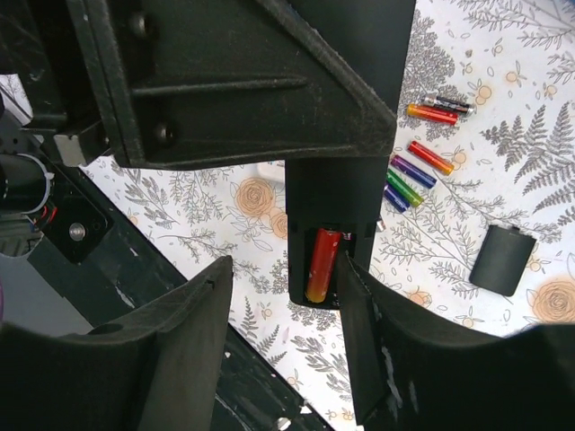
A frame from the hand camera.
State whether the red-orange battery at <328, 240> appears left or right of the gripper. Answer in a sentence.
Answer:
Relative to the end effector, the red-orange battery at <328, 240> falls on the right.
How far in the gripper's pointing direction does the red-orange battery at <328, 240> lie beyond the fingertips? Answer in a sentence.
Answer:
For the fingertips to be even with the red-orange battery at <328, 240>, the arm must advance 0.007 m.
If the end effector travels 0.18 m straight along where it's pointed, does it stop short of the small black cover at <506, 249>?
Answer:
No
